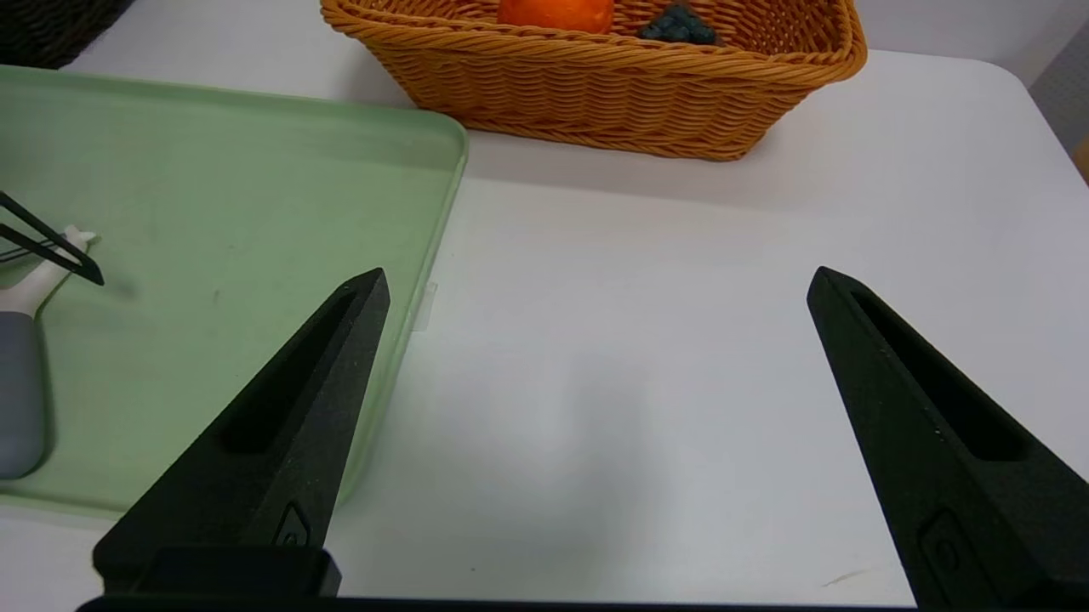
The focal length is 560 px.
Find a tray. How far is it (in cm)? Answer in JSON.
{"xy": [251, 194], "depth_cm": 33.2}
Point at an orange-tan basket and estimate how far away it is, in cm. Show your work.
Position in the image: (610, 90)
Endpoints: (396, 79), (839, 79)
Size in pixels = 839 - 396 = 443 px
Actual size ≈ 24.8 cm
Distance from the camera = focal length · actual size / size in pixels = 560 · 24.8 / 443 = 31.3 cm
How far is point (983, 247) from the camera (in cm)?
33.1
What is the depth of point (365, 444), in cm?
24.0
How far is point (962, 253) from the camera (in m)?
0.33
